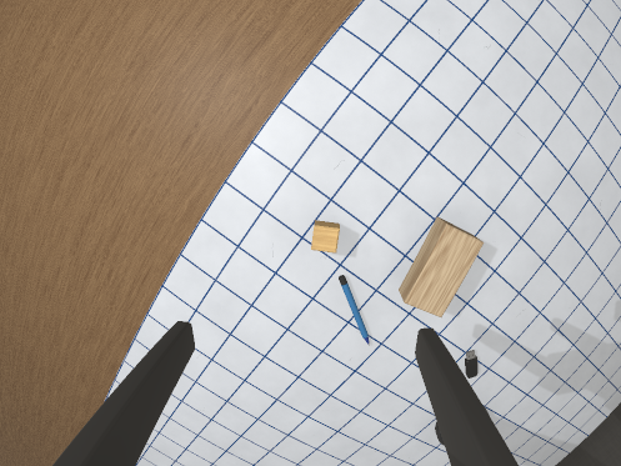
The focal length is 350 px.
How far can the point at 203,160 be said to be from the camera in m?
1.287

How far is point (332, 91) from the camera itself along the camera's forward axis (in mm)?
367

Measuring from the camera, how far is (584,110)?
0.345m

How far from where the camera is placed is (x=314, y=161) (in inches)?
15.29

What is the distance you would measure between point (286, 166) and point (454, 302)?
0.882 ft

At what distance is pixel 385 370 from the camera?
451 millimetres

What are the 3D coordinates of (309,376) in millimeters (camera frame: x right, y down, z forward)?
(-3, 198, 460)

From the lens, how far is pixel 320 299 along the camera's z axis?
429 millimetres

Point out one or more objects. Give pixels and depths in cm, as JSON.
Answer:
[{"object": "block", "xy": [440, 267], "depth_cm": 36.8}, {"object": "pen", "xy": [354, 307], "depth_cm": 42.1}, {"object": "cube", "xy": [325, 236], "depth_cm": 38.0}, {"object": "USB stick", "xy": [471, 364], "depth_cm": 43.3}]

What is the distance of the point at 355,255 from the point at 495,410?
36.1 cm

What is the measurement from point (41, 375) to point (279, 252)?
7.448ft

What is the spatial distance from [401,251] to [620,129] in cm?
37.2

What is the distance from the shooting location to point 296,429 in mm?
488

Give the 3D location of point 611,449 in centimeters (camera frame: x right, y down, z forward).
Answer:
(58.0, 42.5, 41.3)

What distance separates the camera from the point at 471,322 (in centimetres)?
42.7
